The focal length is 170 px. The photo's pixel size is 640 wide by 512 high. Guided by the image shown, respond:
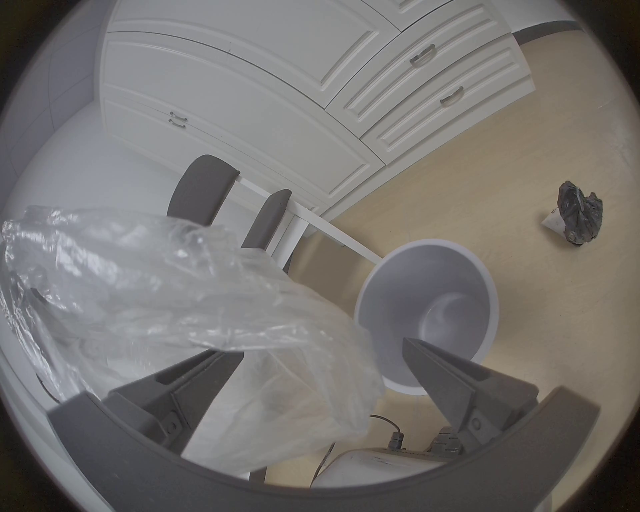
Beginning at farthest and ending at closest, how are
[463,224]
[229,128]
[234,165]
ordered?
[234,165] → [229,128] → [463,224]

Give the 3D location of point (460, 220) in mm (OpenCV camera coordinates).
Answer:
(415, -108, 420)

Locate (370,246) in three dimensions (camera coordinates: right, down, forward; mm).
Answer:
(214, -44, 720)

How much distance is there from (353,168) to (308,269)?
0.645m

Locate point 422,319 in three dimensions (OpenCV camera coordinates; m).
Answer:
(0.267, 0.164, 0.396)

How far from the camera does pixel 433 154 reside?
59.2 centimetres

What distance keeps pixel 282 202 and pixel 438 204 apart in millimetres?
512

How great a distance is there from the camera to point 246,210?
1.112m

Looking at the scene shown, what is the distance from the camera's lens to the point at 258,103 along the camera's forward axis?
529 millimetres

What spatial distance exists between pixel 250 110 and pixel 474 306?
99.1cm

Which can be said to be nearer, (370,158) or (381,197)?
(370,158)

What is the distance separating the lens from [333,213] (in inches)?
41.59

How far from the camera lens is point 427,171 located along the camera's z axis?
59.6 centimetres

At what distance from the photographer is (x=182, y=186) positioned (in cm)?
54.5

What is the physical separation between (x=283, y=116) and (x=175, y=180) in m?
0.956

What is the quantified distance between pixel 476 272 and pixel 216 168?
2.645 feet

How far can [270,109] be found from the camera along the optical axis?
1.811 feet

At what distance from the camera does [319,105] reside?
0.528m

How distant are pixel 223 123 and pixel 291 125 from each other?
33.0cm

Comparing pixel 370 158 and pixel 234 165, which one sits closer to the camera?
pixel 370 158

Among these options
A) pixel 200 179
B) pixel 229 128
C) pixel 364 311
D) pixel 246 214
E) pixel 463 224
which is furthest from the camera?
pixel 246 214

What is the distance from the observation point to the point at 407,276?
12.66 inches

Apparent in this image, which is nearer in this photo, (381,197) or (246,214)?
(381,197)
